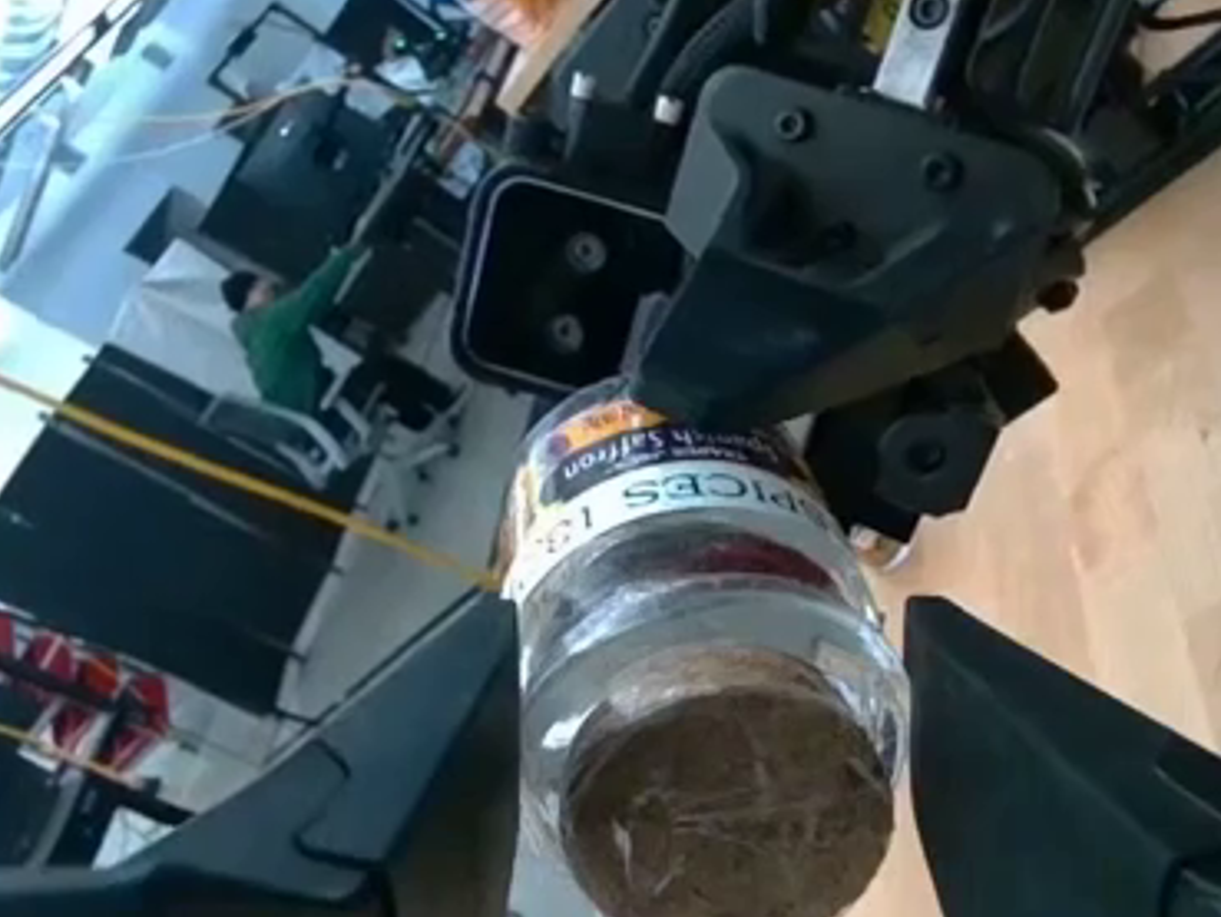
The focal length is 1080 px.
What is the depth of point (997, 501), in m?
0.617
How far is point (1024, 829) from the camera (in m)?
0.078
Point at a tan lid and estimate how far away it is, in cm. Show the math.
Position in the image: (713, 786)
Edges: (564, 799), (888, 799)
Size in the image = 888 - 564 = 324 px
Actual size ≈ 2.8 cm
Depth = focal length * actual size / size in the image = 1080 * 2.8 / 324 = 9.3 cm
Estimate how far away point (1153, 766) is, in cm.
6.8
